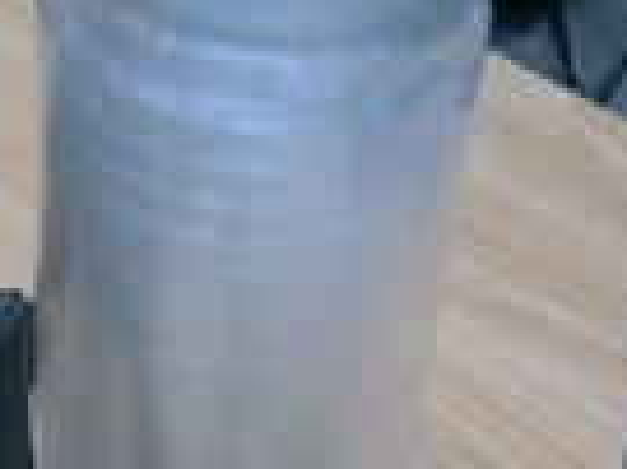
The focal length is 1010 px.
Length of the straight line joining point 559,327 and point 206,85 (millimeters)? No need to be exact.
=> about 259 mm
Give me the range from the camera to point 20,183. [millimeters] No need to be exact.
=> about 368 mm
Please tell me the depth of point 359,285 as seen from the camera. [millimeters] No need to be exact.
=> about 124 mm
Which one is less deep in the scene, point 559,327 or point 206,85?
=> point 206,85
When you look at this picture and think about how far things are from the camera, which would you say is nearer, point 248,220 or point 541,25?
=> point 248,220
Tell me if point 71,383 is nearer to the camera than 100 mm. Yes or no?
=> no
